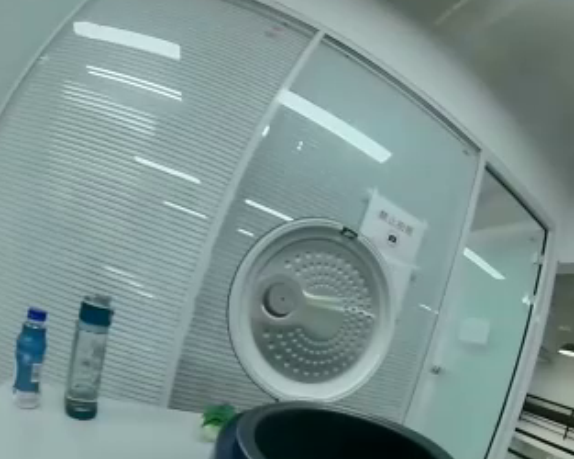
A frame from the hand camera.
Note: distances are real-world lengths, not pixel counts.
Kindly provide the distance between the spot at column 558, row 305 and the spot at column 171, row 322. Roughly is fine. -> 4935 mm
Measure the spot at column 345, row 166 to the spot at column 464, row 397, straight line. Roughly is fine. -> 1938 mm
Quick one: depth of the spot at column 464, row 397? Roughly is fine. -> 1584 mm
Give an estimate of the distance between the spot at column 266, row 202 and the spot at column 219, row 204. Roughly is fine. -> 177 mm
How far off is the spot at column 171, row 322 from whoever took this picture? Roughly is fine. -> 971 mm
